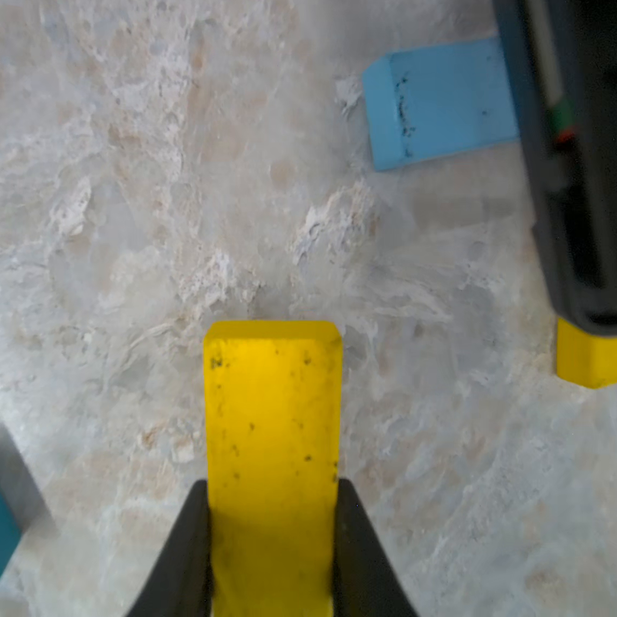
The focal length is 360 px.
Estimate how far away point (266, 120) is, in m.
0.108
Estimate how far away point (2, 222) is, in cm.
9.3
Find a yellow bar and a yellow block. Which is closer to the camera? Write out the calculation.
Yellow bar: pixel (598, 362), depth ≈ 13.7 cm
Yellow block: pixel (272, 364), depth ≈ 7.4 cm
Comparison: 7.4 < 13.7
Closer to the camera: yellow block
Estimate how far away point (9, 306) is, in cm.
9.6
